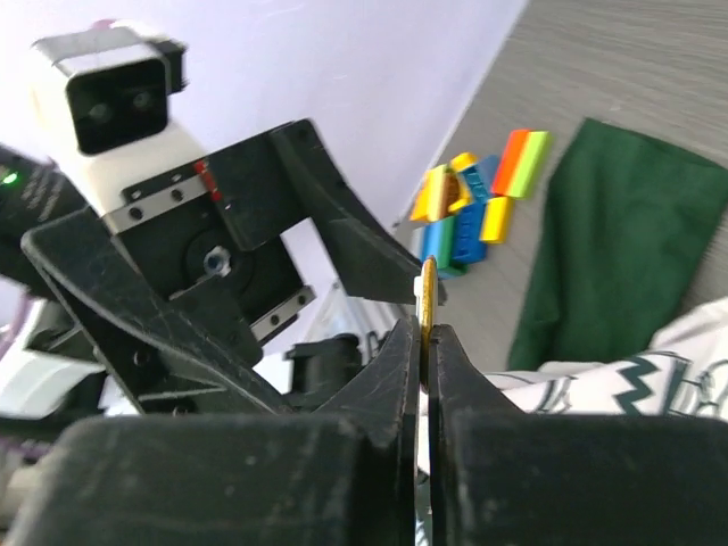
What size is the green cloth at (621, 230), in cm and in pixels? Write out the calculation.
Physical size ~ 20.4 cm
Edges: (558, 359), (664, 143)
Apparent size = sqrt((664 - 558)**2 + (359 - 143)**2) = 241 px
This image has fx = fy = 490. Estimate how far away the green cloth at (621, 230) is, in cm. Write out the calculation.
Depth = focal length * physical size / apparent size = 490 * 20.4 / 241 = 41.5 cm
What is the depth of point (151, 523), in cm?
3.0
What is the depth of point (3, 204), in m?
0.226
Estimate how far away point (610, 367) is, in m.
0.313
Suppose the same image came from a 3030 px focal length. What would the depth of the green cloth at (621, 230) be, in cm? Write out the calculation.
Depth = focal length * physical size / apparent size = 3030 * 20.4 / 241 = 256.5 cm
